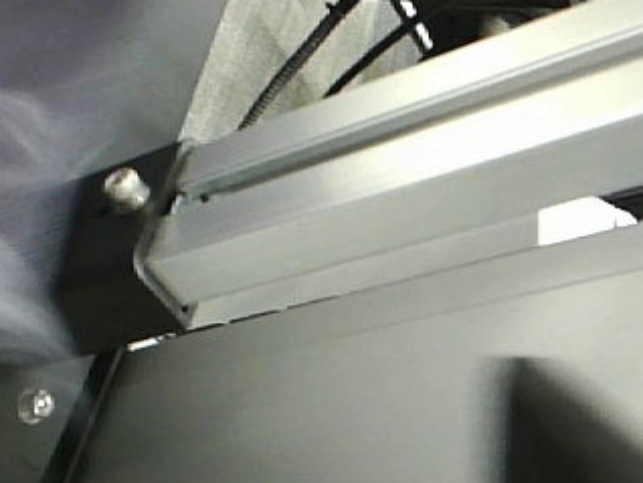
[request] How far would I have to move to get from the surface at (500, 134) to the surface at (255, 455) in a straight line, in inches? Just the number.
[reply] 5.2
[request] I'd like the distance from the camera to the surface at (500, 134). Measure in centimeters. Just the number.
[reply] 16.7
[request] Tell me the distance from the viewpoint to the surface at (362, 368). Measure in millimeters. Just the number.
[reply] 266
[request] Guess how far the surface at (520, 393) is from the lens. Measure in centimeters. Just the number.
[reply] 10.9
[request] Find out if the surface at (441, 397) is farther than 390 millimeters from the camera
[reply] Nope
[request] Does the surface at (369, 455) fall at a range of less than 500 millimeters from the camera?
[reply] Yep
